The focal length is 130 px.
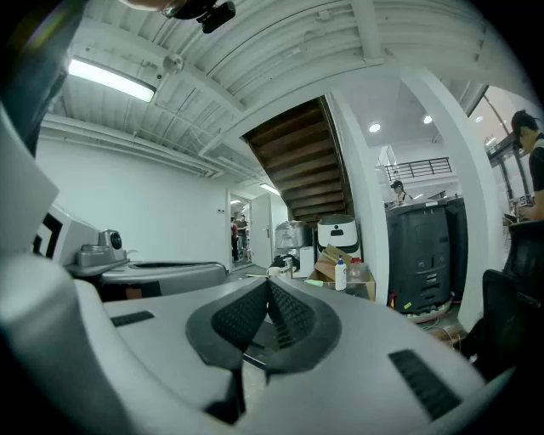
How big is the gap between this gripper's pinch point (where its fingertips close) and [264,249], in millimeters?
3286

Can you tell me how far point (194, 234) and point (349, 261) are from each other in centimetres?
259.8

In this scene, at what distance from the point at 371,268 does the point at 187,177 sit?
10.508 feet

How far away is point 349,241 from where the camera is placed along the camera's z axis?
57.26 inches

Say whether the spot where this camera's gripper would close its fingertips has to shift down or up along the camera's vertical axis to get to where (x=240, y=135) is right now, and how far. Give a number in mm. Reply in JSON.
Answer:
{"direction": "up", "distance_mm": 1241}

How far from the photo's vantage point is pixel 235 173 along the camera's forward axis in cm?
325.7

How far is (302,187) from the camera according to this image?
2529 millimetres

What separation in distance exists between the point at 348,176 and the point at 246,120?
7.013 feet

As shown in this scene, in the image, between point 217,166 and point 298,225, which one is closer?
point 298,225

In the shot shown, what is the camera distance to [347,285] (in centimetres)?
66.0

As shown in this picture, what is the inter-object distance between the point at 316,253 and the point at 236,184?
2807 millimetres

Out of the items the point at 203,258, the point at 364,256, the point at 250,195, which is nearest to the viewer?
the point at 364,256

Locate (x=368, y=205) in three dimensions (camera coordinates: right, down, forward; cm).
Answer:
(81.2, -7.4, 90.7)

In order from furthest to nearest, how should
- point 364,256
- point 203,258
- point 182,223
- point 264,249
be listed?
point 264,249, point 203,258, point 182,223, point 364,256

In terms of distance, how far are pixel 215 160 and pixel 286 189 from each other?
1489 millimetres

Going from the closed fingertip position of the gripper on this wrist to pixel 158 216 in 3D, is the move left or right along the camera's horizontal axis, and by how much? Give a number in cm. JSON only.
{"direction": "left", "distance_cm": 188.8}

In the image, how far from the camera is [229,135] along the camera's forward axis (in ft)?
5.577

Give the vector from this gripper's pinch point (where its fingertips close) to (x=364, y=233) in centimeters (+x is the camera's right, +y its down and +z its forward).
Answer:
(112.0, 17.3, 120.5)

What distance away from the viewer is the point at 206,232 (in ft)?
8.419

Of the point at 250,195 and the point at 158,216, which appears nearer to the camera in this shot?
the point at 158,216

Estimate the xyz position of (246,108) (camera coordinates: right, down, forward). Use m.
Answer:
(-0.321, -1.420, 1.418)

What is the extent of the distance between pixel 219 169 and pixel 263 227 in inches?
70.27

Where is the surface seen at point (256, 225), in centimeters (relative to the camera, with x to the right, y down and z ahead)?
(-39.6, 32.7, 364.7)

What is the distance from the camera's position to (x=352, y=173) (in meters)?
1.617

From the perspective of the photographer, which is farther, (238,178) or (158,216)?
(238,178)

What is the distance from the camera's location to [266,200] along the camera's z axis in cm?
338.0

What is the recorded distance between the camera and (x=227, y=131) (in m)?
1.610
